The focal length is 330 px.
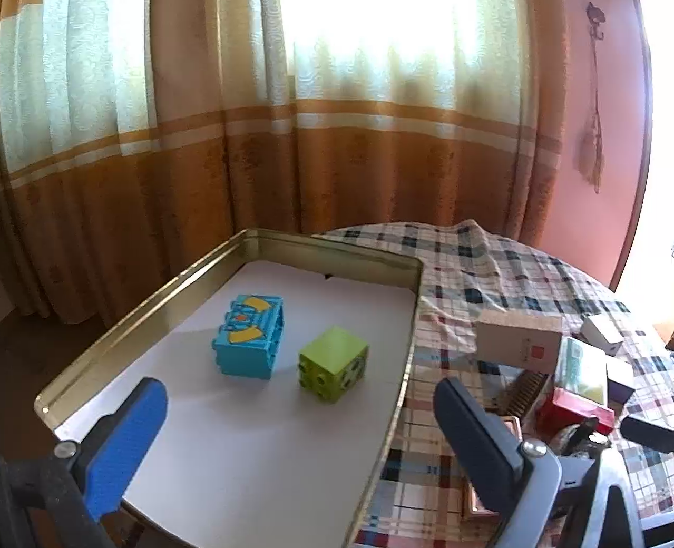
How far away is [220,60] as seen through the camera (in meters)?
0.582

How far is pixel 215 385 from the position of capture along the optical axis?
212mm

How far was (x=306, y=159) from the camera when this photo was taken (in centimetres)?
68.3

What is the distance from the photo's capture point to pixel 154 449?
6.20 inches

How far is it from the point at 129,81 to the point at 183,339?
76.3cm

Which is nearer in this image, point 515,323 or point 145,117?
point 515,323

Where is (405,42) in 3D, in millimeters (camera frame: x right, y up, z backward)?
(168, 510, -570)

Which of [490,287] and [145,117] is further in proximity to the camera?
[145,117]

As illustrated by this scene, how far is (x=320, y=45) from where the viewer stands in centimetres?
56.2

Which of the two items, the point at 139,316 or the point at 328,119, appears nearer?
the point at 139,316

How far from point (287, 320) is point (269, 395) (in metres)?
0.085

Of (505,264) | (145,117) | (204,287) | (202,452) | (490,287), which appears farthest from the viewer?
(145,117)

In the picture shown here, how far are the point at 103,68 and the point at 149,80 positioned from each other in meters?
0.289

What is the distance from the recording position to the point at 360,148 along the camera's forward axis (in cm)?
67.9

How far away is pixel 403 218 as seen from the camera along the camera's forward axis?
0.756m

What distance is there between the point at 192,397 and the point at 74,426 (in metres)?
0.093

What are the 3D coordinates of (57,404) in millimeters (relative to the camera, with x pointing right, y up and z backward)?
(-179, -84, -136)

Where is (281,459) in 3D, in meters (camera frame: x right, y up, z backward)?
(-0.031, -0.111, -0.169)

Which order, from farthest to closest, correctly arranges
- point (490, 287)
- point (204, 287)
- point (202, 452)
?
point (490, 287) > point (204, 287) > point (202, 452)

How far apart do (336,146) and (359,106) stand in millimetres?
107

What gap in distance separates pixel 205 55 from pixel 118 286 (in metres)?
0.793

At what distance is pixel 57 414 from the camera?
136 millimetres

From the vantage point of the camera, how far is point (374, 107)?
61.4 cm
